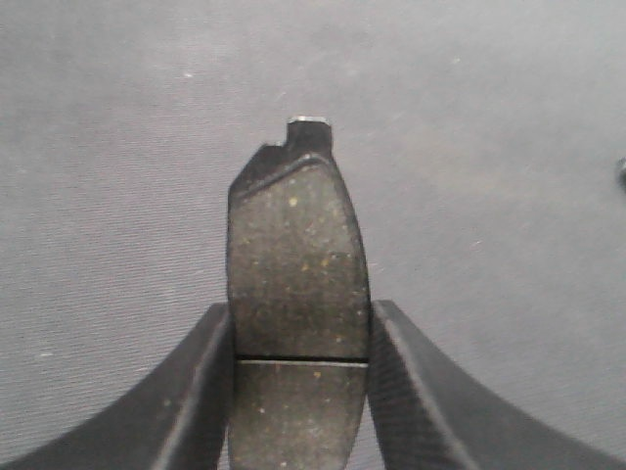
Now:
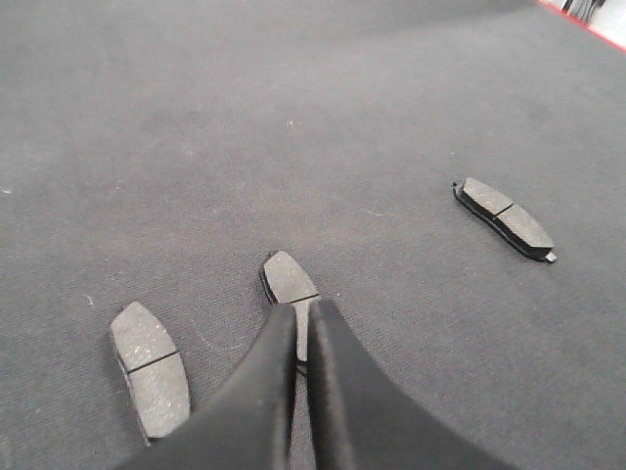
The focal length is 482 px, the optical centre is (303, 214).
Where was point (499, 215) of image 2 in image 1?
out of view
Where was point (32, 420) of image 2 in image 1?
[196, 278]
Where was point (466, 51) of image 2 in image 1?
out of view
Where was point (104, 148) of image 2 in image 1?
[274, 51]
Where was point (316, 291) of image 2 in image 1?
[454, 234]
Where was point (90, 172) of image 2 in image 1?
[260, 73]
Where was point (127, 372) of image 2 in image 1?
hidden
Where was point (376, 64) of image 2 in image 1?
[558, 13]
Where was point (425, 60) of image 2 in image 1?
[614, 20]
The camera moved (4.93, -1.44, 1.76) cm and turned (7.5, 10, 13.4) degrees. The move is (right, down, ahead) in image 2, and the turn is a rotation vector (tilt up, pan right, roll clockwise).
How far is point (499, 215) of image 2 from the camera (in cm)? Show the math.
In image 1: out of view, so can't triangulate
Depth ≈ 45.1 cm
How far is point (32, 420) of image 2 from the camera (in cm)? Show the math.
In image 1: (196, 278)
Lens distortion: small
Corrected for the turn = (196, 278) rotated by (-7.5, -10, -13.4) degrees = (127, 384)
Shift in x = 127 - 32 = 95 px
Pixels from centre = 127 - 303 = -176 px
Depth = (focal length · move right - pixels from centre · move ahead) / shift = (482 · 4.93 - (-176) · 1.76) / 95 = (2376.26 - (-309.76)) / 95 = 2686.02 / 95 = 28.3 cm
